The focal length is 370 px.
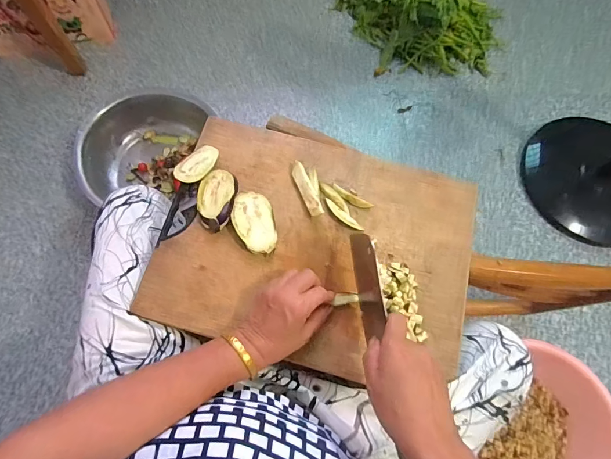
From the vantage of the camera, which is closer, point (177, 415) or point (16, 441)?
point (16, 441)

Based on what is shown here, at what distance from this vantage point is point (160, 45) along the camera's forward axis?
1074mm

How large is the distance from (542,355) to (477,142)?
21.19 inches

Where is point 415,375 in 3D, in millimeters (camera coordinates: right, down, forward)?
(93, 124, 325)

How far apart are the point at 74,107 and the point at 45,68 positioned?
174mm

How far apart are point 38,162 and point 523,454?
4.204ft

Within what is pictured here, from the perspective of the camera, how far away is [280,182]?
51.1 cm

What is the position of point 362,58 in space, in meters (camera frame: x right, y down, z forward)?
(0.163, -0.497, 1.093)

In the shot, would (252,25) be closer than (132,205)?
No

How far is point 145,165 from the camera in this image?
0.904 m

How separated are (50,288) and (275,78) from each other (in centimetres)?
79.0

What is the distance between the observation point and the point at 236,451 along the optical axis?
30.0 cm

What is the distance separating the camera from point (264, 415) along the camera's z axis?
0.347 metres

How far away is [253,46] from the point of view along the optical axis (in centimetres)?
108.1

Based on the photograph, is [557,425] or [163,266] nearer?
[163,266]

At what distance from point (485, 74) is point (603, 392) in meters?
0.834

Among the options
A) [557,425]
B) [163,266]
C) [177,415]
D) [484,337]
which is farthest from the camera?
[557,425]

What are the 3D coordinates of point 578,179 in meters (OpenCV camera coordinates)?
(0.712, -0.131, 1.039)

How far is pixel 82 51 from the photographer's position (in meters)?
1.023

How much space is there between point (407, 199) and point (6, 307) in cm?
87.4

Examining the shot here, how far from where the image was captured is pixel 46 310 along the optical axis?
0.772m

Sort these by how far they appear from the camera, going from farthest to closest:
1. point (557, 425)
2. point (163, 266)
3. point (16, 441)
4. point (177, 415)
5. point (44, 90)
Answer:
1. point (44, 90)
2. point (557, 425)
3. point (163, 266)
4. point (177, 415)
5. point (16, 441)

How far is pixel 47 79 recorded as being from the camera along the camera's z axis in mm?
993
